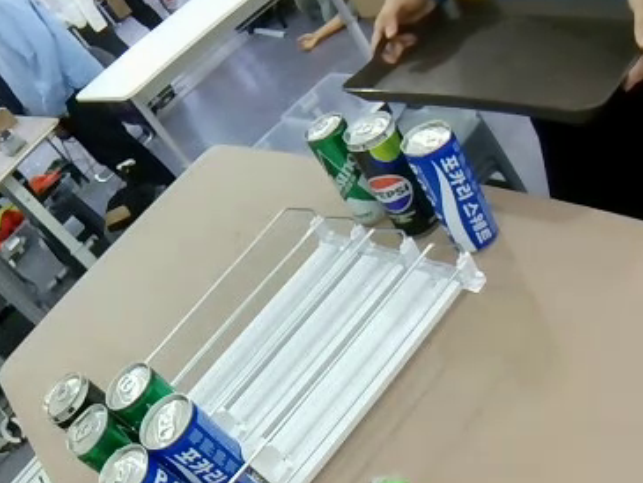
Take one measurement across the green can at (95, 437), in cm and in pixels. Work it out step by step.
Real span ≈ 4.7 cm
Endpoints: (76, 455), (115, 419)
Span in the image = √((115 − 76)² + (455 − 419)²) = 53 px
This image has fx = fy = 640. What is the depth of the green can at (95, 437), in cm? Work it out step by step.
Distance = focal length × real span / span in the image = 640 × 4.7 / 53 = 56.8 cm
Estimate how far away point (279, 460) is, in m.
0.581
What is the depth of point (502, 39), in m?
0.706
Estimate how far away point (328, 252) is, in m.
0.757
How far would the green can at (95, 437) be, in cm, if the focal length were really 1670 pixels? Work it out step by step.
Distance = focal length × real span / span in the image = 1670 × 4.7 / 53 = 148.1 cm
